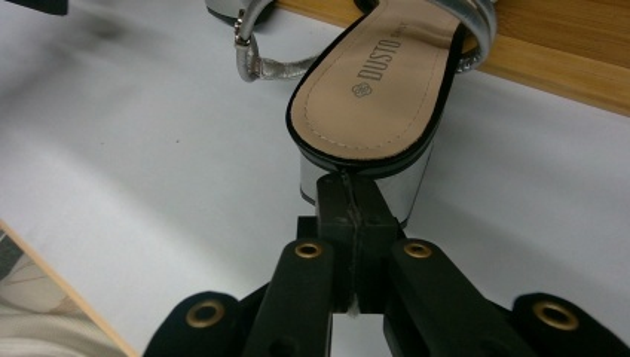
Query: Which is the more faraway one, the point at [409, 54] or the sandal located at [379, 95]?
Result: point at [409, 54]
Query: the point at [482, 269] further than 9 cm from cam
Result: Yep.
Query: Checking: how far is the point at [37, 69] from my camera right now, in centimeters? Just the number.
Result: 29.3
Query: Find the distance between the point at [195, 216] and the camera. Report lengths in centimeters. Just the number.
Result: 20.5
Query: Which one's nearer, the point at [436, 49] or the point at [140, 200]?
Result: point at [436, 49]
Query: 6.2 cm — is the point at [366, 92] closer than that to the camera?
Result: Nope.
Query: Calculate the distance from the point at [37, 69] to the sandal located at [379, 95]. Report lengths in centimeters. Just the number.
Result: 33.4
